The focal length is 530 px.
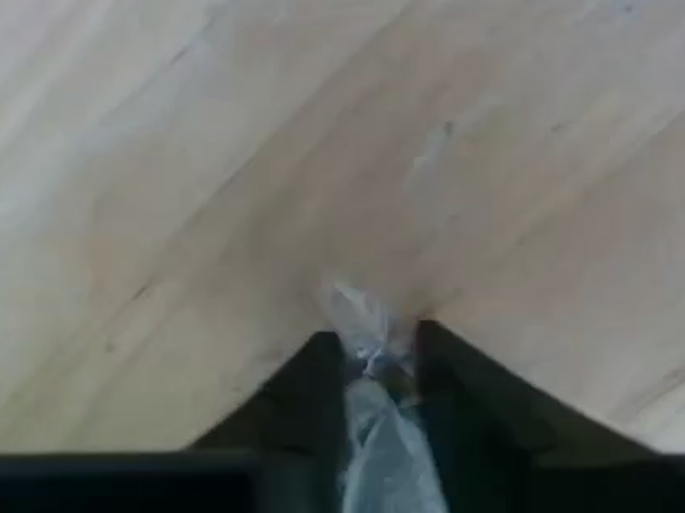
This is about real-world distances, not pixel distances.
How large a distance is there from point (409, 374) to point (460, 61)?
59 millimetres

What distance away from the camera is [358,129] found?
0.297 ft

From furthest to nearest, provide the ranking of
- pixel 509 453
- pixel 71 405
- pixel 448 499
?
pixel 71 405 → pixel 448 499 → pixel 509 453

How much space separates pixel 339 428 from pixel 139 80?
0.066 meters

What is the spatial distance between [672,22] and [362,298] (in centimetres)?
7.0

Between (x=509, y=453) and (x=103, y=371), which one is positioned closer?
(x=509, y=453)

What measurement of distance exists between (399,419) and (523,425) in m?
0.044

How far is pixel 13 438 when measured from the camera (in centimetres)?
11.1

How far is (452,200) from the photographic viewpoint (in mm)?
96

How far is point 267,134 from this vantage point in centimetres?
9.0

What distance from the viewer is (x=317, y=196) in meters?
0.095

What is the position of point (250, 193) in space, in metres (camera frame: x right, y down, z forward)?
(-0.016, -0.011, 0.094)

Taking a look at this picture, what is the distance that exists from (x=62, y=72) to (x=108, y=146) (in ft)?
0.044

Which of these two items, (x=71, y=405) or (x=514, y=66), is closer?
(x=514, y=66)

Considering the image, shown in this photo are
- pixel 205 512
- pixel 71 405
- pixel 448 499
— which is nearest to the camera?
pixel 205 512

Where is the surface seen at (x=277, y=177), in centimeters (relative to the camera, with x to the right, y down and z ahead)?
(-1.2, -1.4, 9.3)

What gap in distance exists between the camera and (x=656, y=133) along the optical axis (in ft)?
0.308

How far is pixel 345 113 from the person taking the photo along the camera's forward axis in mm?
89

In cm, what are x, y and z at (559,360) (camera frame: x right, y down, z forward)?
(4.5, 2.1, 11.0)

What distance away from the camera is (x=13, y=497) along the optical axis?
3.5 centimetres

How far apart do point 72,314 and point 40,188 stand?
2.5 cm

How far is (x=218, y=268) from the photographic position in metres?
0.099

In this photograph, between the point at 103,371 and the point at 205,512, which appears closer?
the point at 205,512
